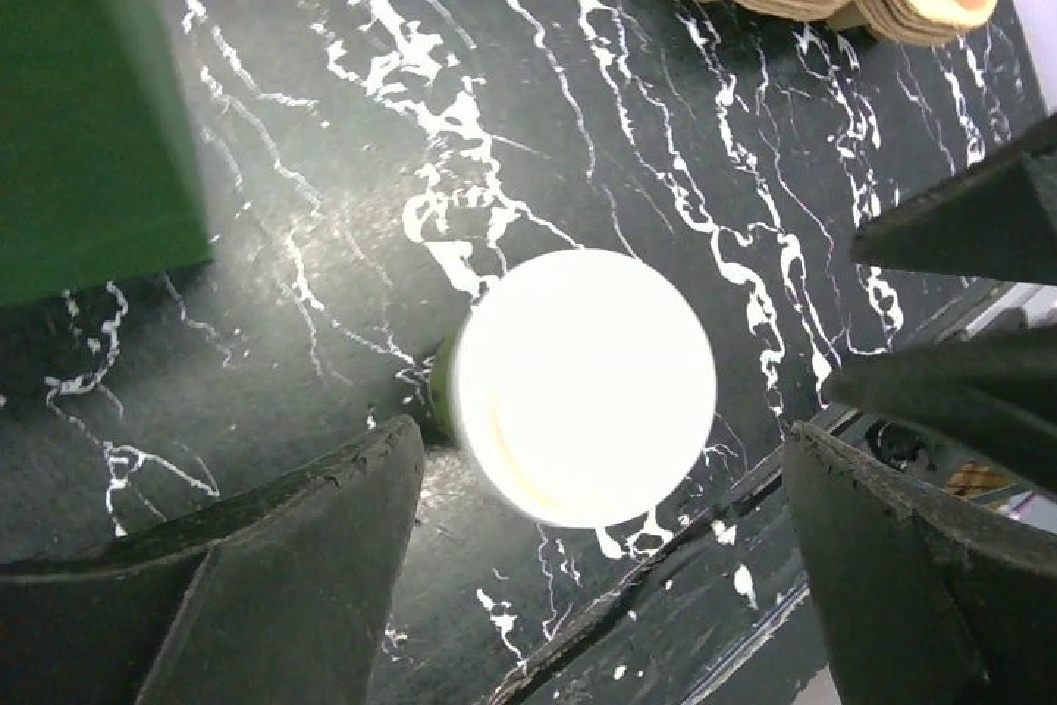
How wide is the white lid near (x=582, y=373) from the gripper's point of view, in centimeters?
8.5
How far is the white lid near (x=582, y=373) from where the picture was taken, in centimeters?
19.2
